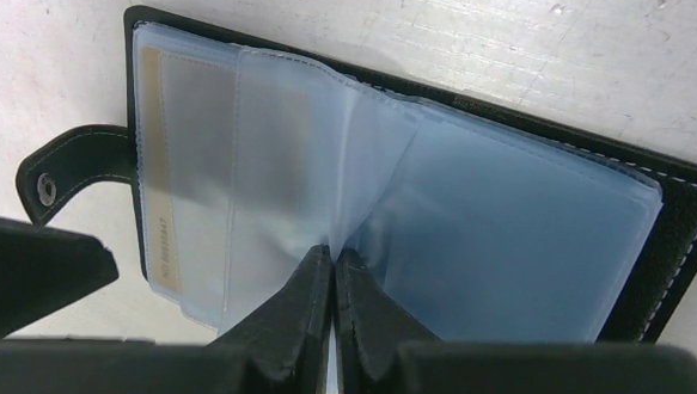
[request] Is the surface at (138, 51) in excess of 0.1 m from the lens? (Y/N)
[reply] Y.
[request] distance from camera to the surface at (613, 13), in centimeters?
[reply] The distance between the lens and the surface at (613, 13) is 9.8 cm.
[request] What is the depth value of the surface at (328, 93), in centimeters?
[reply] The camera sees the surface at (328, 93) at a depth of 12.7 cm.
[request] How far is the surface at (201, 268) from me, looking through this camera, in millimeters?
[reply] The camera sees the surface at (201, 268) at a depth of 171 mm.
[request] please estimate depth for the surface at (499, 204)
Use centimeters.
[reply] Looking through the camera, the surface at (499, 204) is about 11.6 cm away.
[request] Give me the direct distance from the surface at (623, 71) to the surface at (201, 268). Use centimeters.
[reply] The surface at (623, 71) and the surface at (201, 268) are 13.3 cm apart.
